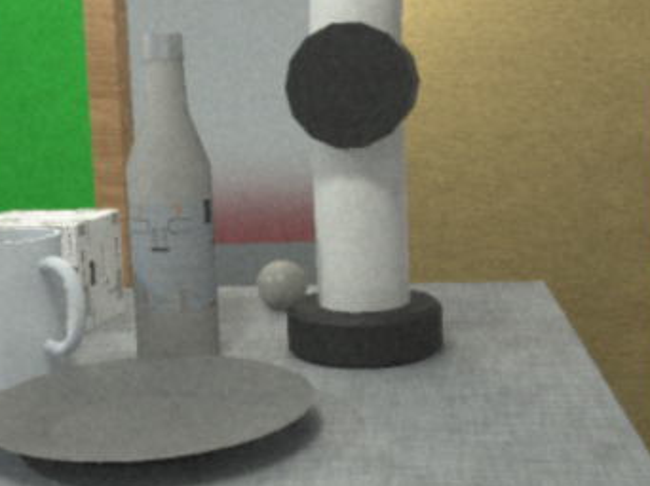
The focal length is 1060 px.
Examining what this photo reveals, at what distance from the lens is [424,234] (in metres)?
2.194

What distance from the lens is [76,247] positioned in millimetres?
823

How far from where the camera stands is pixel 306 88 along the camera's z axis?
0.695m

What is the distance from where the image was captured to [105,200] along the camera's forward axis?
214.2 centimetres

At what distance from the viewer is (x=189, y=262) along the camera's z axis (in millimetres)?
727

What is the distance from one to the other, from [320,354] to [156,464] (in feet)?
0.636

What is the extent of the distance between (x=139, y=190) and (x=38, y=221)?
166 mm

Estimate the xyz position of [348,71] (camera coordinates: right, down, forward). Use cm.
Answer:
(1.5, -11.3, 69.0)

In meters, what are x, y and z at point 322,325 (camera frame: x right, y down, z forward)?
(-0.002, 0.055, 0.716)

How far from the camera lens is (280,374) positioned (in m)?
0.652

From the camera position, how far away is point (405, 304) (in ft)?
2.450

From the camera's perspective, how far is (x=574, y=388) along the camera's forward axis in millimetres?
661
